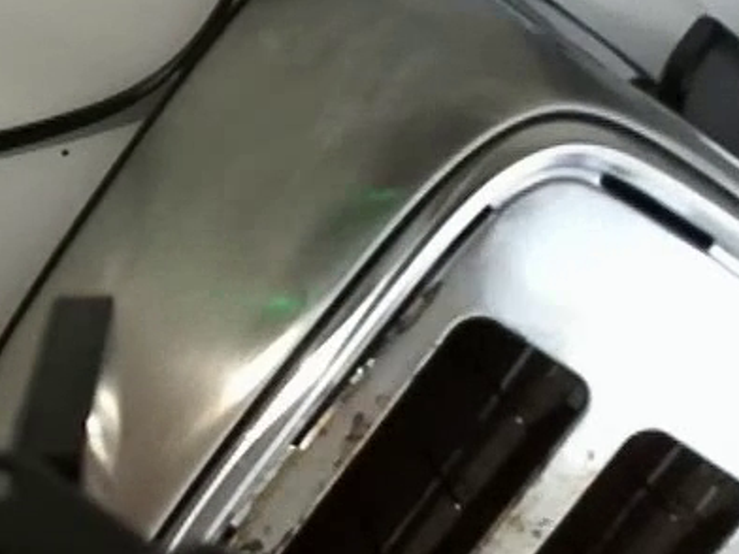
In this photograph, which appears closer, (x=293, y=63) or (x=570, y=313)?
(x=570, y=313)

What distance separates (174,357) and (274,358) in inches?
1.30

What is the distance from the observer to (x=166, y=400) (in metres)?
0.302

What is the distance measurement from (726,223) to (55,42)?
22.7 centimetres

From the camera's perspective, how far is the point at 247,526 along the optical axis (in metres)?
0.296

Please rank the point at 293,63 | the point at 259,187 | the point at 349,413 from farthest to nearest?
1. the point at 293,63
2. the point at 259,187
3. the point at 349,413

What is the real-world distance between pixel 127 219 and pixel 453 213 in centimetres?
13.9

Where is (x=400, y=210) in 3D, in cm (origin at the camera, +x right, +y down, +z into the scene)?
(0.6, -1.4, 27.9)

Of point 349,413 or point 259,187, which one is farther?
point 259,187

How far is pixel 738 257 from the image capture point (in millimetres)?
301

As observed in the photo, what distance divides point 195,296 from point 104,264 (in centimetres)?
7.8

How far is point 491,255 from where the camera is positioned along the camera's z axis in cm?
28.7

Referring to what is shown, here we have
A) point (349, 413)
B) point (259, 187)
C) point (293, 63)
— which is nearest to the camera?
point (349, 413)

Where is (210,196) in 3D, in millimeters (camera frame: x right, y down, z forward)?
(-40, -20, 341)

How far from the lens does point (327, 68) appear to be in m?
0.336

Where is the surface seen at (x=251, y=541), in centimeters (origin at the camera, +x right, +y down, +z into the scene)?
(-2.6, 5.6, 29.8)

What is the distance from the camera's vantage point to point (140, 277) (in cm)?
34.8

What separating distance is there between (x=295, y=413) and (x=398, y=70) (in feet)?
0.264

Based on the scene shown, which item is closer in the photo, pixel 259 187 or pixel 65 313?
pixel 65 313

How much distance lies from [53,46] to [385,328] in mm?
194

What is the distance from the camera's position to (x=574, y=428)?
1.007 feet

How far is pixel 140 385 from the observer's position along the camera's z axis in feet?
1.030

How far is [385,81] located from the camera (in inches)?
12.15
